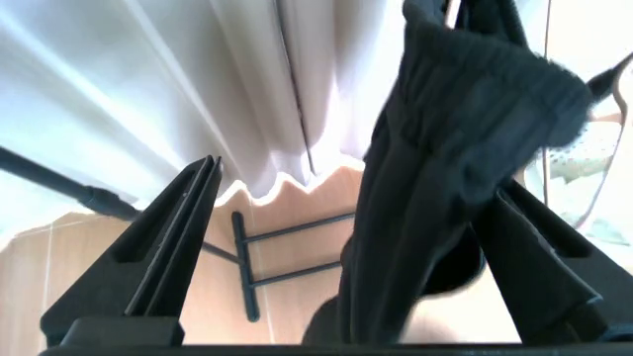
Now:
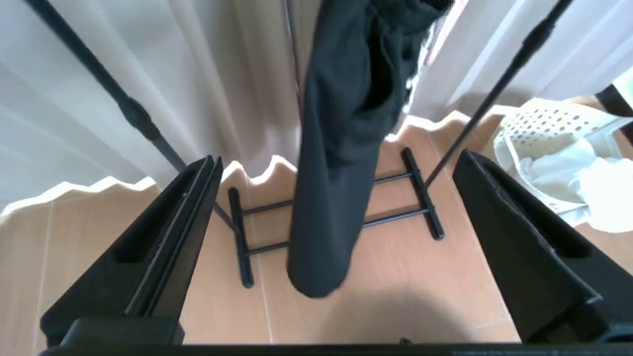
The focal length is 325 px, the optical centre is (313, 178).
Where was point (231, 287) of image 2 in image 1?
[235, 322]
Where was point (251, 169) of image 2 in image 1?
[255, 190]
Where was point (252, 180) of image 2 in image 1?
[257, 201]
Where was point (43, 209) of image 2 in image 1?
[42, 232]
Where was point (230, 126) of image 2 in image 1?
[230, 155]
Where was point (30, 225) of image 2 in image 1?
[30, 250]
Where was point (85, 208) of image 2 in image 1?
[85, 231]
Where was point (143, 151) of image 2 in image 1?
[139, 181]
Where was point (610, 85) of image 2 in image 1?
out of view
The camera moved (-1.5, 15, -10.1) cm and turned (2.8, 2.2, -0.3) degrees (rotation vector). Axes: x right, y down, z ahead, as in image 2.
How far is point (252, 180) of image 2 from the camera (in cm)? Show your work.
Match in image 1: (257, 201)
Lens distortion: small
Without the rotation = (257, 201) rotated by (-2.8, -2.2, 0.3) degrees = (244, 217)
Disparity in y = 217 - 180 = 37 px
Pixels from centre = 217 - 178 = 39 px
Depth = (focal length × move down - pixels from centre × move ahead) / disparity = (325 × 15 - 39 × (-10.1)) / 37 = (4875 - (-393.9)) / 37 = 5268.9 / 37 = 142.4 cm
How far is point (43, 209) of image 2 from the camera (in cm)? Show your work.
Match in image 1: (42, 232)
Lens distortion: small
Without the rotation = (42, 232) rotated by (-2.8, -2.2, 0.3) degrees = (17, 249)
Disparity in y = 249 - 209 = 40 px
Pixels from centre = 249 - 178 = 71 px
Depth = (focal length × move down - pixels from centre × move ahead) / disparity = (325 × 15 - 71 × (-10.1)) / 40 = (4875 - (-717.1)) / 40 = 5592.1 / 40 = 139.8 cm
